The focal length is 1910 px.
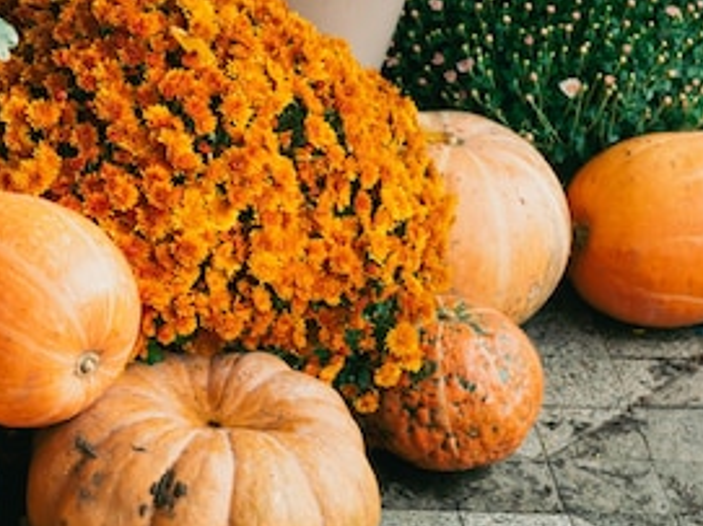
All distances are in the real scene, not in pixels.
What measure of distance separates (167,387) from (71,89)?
503 mm

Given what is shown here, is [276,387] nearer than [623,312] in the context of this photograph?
Yes

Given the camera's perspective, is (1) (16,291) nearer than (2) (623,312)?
Yes

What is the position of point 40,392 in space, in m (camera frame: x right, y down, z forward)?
(-0.44, 0.19, 2.71)

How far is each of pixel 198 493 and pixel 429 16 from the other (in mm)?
1476

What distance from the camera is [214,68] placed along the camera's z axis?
2.96 m

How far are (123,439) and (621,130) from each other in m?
1.49

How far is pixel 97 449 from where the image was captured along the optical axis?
2.75 metres

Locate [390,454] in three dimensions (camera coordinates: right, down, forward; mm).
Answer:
(66, 327, 3269)

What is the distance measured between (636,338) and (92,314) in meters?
1.33

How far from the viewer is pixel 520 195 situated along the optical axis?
135 inches

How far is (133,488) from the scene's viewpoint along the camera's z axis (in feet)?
8.84

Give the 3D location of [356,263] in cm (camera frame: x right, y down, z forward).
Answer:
(1, 0, 301)

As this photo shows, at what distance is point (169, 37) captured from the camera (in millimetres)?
3010

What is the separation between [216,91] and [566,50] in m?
1.03

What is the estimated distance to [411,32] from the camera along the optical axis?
3.85 m

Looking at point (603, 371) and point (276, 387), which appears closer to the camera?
point (276, 387)

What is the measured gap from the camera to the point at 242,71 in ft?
9.76

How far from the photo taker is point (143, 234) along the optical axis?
9.56 ft

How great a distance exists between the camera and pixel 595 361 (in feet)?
11.8

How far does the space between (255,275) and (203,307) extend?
94 millimetres
